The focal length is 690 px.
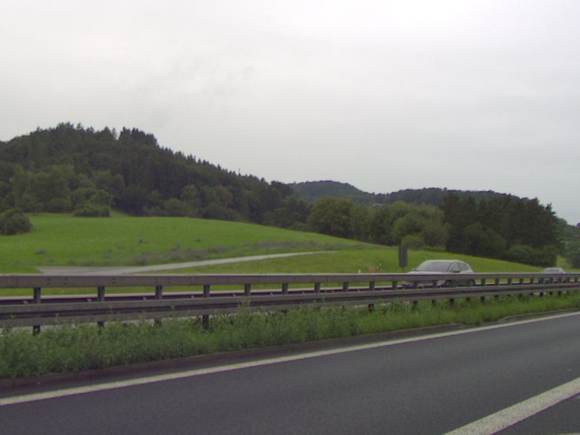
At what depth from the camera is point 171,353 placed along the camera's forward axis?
10399 millimetres

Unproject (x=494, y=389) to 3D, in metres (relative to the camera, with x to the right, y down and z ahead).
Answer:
(2.39, 2.02, 8.95)

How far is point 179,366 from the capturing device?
10.3 m

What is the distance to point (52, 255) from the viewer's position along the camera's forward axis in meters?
57.4

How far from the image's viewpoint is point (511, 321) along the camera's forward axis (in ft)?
66.8

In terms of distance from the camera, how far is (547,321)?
20.9m

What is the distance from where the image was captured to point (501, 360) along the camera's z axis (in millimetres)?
11825

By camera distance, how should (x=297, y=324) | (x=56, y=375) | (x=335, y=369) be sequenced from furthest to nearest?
(x=297, y=324)
(x=335, y=369)
(x=56, y=375)

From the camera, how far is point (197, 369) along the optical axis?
374 inches

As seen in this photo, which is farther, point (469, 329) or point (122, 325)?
point (469, 329)

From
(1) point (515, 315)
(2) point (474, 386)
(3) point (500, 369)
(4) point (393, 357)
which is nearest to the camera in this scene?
(2) point (474, 386)

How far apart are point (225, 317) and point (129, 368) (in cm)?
368

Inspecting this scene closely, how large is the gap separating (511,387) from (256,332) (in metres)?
4.56

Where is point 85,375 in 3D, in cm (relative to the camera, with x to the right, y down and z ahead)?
(-274, 206, 885)

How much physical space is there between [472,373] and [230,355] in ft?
11.9

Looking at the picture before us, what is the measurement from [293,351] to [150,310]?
259 centimetres

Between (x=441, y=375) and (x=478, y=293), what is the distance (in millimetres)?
14047

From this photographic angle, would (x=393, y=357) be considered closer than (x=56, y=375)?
No

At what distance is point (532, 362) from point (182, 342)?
5.49 m

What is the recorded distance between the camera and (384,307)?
57.2 feet

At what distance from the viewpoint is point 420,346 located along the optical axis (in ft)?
44.1

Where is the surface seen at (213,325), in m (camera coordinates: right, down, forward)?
(-1.42, 1.94, 12.76)

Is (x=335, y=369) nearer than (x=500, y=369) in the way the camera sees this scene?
Yes
